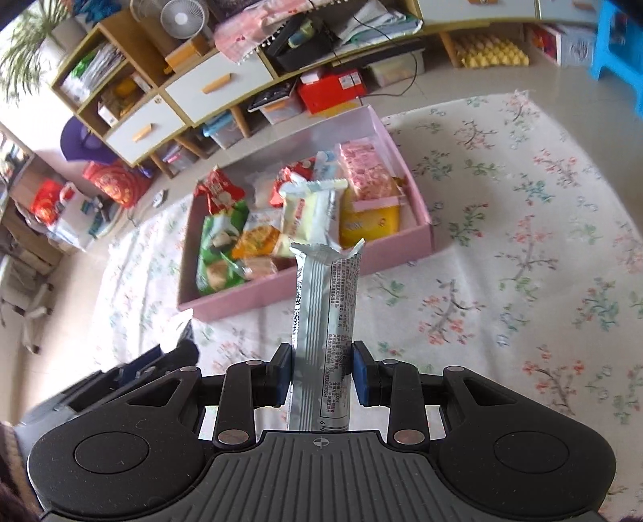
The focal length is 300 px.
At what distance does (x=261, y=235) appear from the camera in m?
0.275

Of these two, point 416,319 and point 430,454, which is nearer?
point 430,454

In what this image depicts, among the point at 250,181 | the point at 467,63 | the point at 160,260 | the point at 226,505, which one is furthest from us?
the point at 467,63

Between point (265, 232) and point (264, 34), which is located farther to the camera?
point (264, 34)

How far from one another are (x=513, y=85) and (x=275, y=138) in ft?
2.860

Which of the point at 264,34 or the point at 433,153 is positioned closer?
the point at 433,153

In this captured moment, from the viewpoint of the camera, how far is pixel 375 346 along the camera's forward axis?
0.756 feet

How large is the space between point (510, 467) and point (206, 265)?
0.288m

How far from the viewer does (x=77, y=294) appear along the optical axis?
128.7cm

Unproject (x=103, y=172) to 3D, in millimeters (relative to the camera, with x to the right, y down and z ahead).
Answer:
(-1051, -506, 1097)

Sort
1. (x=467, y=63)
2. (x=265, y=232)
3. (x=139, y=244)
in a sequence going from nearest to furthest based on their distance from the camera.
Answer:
(x=265, y=232), (x=139, y=244), (x=467, y=63)

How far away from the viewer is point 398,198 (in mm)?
244

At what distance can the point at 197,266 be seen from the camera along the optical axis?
12.40 inches

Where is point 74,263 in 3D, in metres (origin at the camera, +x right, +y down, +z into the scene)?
(-1.638, -0.093, 1.491)

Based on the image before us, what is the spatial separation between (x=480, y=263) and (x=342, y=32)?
36.42 inches

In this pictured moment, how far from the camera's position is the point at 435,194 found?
0.269 meters

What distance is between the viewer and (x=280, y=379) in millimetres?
100

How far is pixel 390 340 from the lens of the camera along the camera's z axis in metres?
0.228

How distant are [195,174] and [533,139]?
120.6cm

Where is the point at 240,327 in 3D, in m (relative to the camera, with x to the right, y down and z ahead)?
(-0.080, 0.050, 0.286)

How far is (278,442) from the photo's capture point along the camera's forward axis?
0.055 m

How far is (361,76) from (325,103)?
0.556ft

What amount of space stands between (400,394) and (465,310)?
0.165 metres
